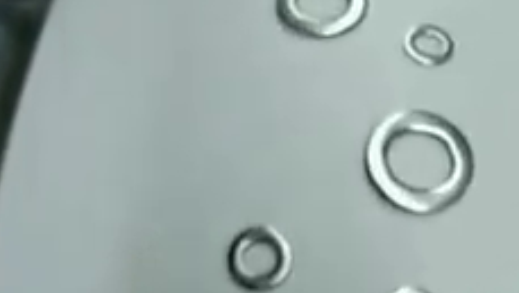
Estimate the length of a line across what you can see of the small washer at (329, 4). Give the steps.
Physical size ≈ 3.5 cm
Edge pixels: (277, 4), (366, 4)
Apparent size = 366 - 277 = 89 px
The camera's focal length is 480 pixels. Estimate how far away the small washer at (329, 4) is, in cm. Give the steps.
Distance from the camera = focal length · physical size / apparent size = 480 · 3.5 / 89 = 18.9 cm
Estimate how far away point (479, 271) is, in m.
0.14
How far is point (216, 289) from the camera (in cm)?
13.9
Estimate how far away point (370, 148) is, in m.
0.15
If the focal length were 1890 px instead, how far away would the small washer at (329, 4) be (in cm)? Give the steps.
Distance from the camera = focal length · physical size / apparent size = 1890 · 3.5 / 89 = 74.3 cm
